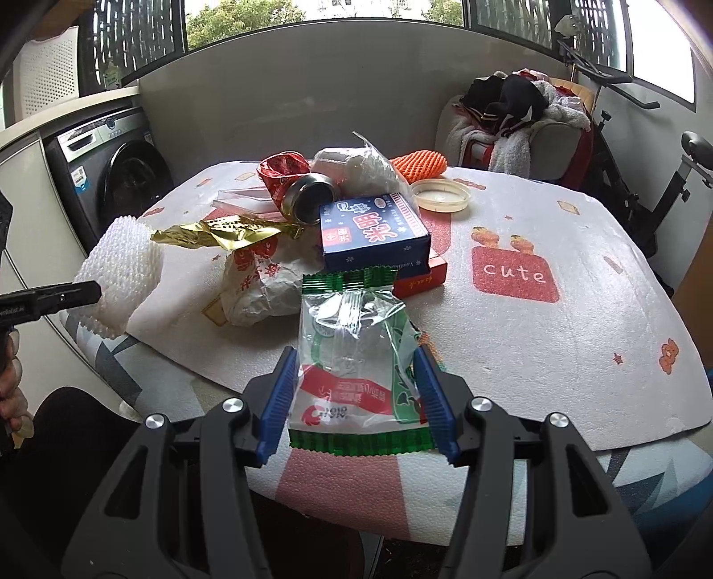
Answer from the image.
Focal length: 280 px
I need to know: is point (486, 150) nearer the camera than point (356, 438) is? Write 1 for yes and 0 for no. 0
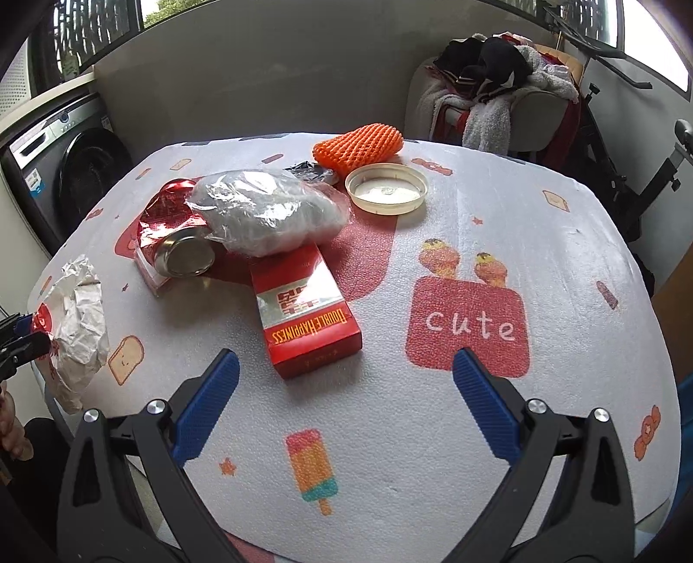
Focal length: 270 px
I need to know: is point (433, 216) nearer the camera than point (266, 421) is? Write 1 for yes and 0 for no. 0
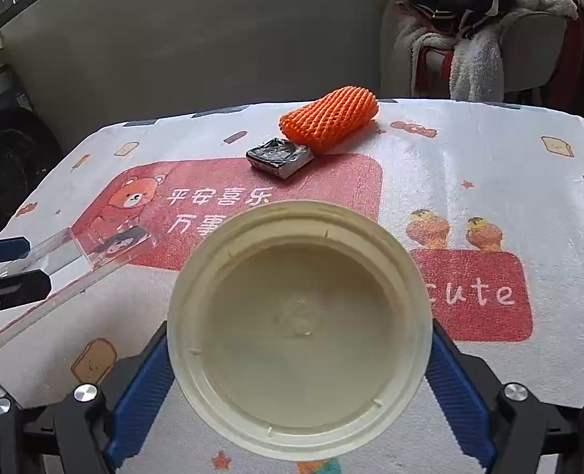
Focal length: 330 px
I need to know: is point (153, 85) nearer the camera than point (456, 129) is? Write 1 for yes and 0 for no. 0
